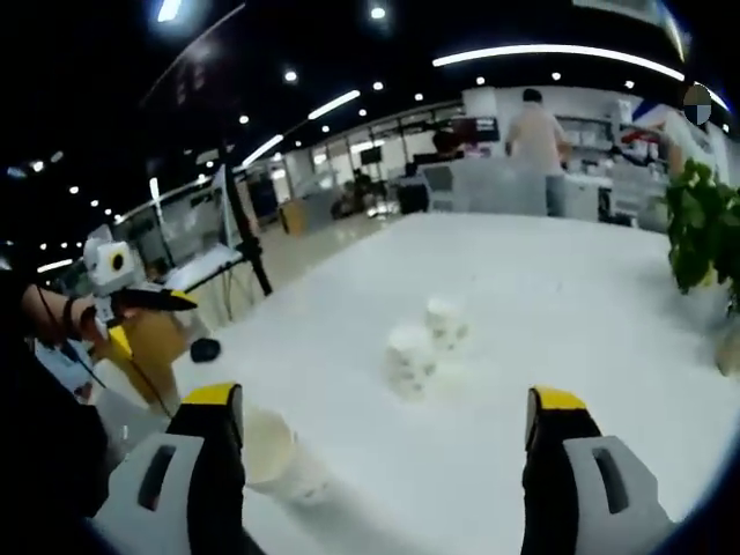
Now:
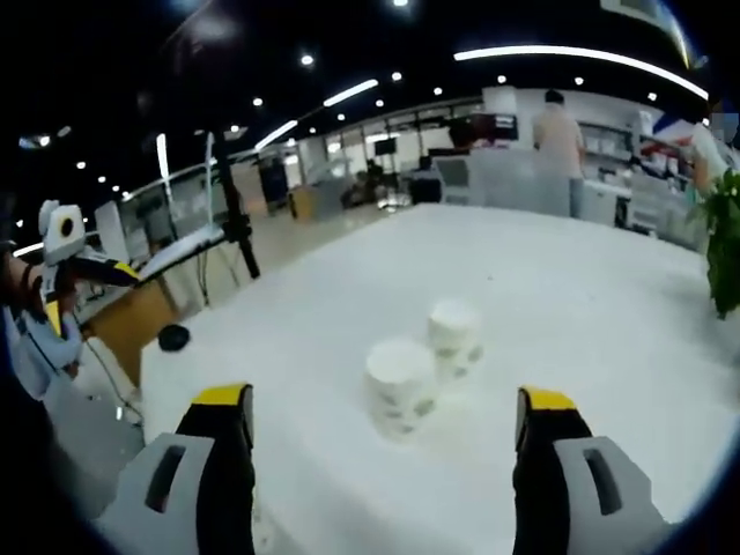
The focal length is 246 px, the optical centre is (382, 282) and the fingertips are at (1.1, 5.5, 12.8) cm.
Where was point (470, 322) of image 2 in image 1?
[459, 312]
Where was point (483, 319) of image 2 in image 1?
[470, 310]
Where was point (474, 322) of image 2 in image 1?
[463, 312]
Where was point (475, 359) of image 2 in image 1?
[462, 335]
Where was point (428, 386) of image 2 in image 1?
[429, 356]
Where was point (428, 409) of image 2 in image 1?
[430, 372]
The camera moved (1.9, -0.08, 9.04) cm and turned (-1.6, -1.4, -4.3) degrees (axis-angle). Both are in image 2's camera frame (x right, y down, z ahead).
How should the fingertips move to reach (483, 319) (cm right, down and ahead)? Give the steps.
In image 1: (470, 310)
Lens distortion: too large to triangulate
Depth by eye ≈ 31.9 cm
Right of the camera ≈ 14.0 cm
Down from the camera ≈ 5.2 cm
Offset = (right, down, depth) - fingertips = (14.0, 5.2, 31.9) - (1.1, 5.5, 12.8) = (12.9, -0.3, 19.1) cm
Between the fingers? no
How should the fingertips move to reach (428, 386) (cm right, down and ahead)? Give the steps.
In image 1: (429, 356)
Lens distortion: too large to triangulate
Depth by eye ≈ 16.6 cm
Right of the camera ≈ 3.3 cm
Down from the camera ≈ 7.7 cm
Offset = (right, down, depth) - fingertips = (3.3, 7.7, 16.6) - (1.1, 5.5, 12.8) = (2.2, 2.2, 3.8) cm
Between the fingers? no
